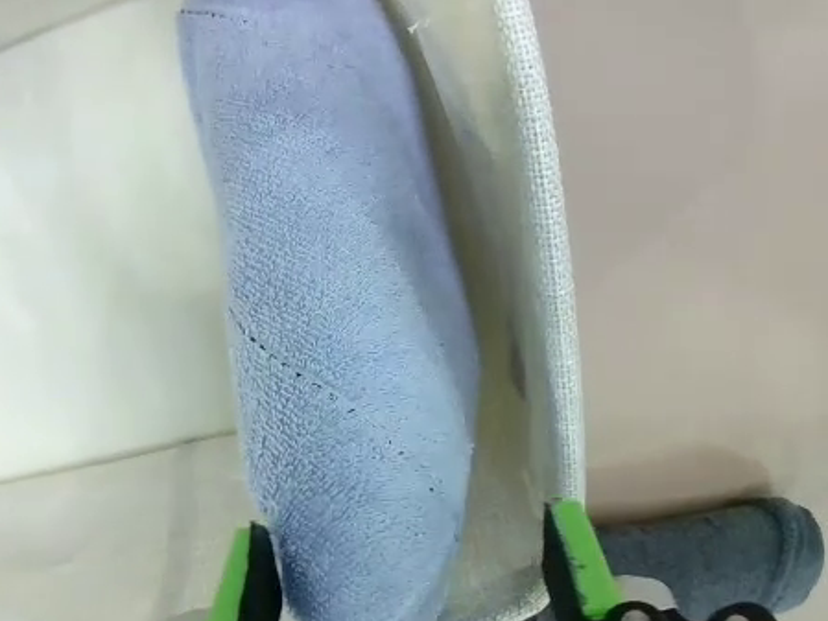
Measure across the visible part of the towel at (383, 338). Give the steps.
Actual size ~ 6.7 cm
Endpoints: (233, 362), (471, 325)
Apparent size = sqrt((471 - 233)**2 + (362 - 325)**2) = 241 px
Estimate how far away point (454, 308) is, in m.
0.18
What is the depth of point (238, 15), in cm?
18.7
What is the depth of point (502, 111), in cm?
13.4
